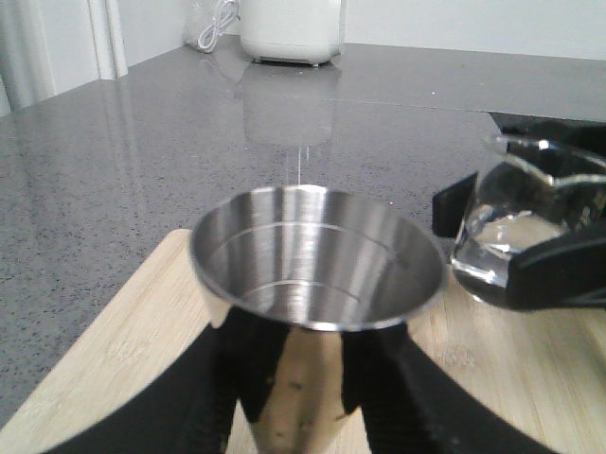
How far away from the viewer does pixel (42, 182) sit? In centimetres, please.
I'd say 42.0 cm.
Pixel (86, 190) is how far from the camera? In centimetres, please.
It's about 41.0 cm away.
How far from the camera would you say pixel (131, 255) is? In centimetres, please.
Estimated at 32.4 cm.
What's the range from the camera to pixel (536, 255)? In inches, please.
Its depth is about 6.1 in.
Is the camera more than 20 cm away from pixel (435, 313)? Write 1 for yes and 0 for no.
1
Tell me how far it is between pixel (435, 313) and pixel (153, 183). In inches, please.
I get 11.1 in.
